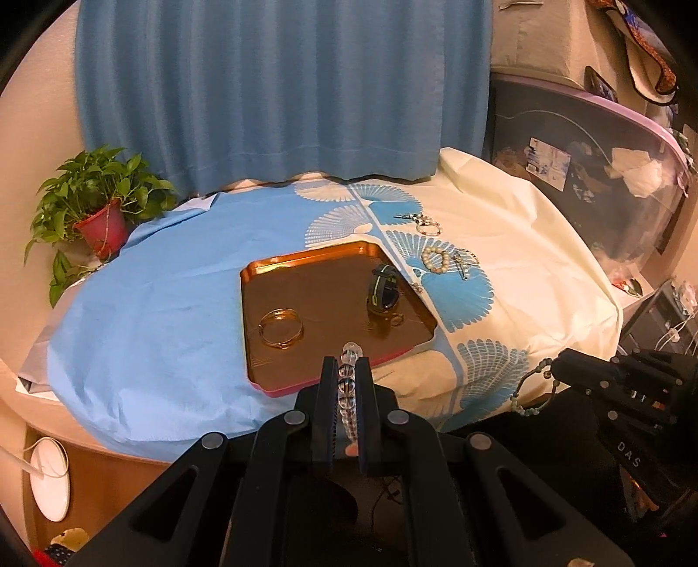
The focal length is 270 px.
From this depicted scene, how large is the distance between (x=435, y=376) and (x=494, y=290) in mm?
219

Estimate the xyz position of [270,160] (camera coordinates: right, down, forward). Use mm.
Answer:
(-222, -390, 683)

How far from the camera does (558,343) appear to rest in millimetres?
346

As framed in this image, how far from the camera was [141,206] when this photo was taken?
1.555 ft

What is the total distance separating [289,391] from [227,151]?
711mm

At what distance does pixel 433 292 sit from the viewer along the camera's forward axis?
0.425m

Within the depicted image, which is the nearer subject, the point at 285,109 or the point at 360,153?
the point at 285,109

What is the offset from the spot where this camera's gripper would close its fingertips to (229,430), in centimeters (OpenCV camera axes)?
(-14.3, 12.8, 14.4)

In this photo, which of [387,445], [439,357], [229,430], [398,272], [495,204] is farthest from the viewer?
[495,204]

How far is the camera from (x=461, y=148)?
28.97 inches

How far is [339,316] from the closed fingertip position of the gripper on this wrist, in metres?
0.256

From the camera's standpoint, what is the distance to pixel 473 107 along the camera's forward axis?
2.011 feet

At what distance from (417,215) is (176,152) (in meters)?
0.687

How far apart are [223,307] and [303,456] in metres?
0.375

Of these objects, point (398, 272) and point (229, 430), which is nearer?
point (229, 430)

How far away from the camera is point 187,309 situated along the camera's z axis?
15.41 inches

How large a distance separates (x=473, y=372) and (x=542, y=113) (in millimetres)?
719

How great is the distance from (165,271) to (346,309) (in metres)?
0.385

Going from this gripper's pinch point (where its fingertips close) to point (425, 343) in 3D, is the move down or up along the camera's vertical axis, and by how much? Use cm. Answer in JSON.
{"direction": "down", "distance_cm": 2.9}

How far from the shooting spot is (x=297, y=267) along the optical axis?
0.473 metres

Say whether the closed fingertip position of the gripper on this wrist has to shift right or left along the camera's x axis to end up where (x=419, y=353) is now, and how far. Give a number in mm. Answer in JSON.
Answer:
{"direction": "right", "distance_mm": 94}

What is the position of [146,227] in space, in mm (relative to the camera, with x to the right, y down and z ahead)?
(-531, -181, 549)

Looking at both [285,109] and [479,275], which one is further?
[285,109]

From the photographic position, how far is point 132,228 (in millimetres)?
540

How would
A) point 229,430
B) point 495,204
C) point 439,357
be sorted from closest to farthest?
point 229,430 → point 439,357 → point 495,204

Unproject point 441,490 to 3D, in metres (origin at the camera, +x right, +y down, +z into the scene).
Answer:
(0.023, 0.048, 0.050)

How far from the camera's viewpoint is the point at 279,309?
0.398 meters
